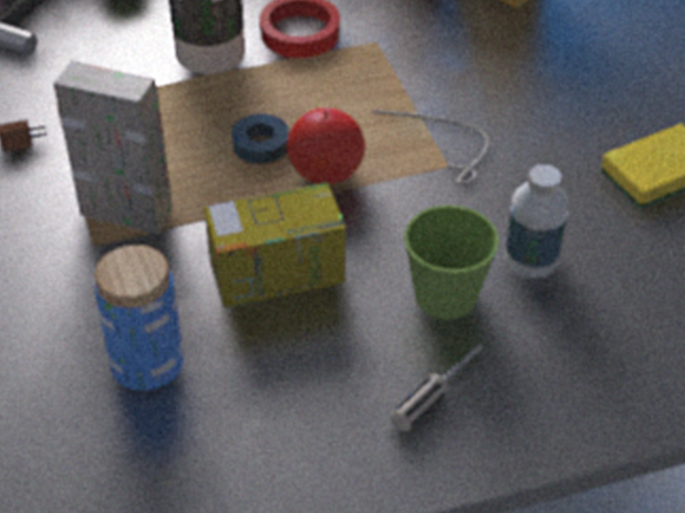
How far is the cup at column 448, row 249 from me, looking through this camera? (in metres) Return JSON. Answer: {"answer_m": 1.24}
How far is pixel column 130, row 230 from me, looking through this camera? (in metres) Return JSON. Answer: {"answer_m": 1.30}
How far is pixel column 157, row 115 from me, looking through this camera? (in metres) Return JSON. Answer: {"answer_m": 1.22}
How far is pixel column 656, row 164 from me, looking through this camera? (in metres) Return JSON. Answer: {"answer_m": 1.34}
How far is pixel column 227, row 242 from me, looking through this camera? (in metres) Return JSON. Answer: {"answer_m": 1.18}
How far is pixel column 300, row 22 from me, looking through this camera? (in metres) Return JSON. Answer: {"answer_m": 1.56}
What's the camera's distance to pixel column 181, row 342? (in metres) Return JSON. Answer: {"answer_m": 1.15}
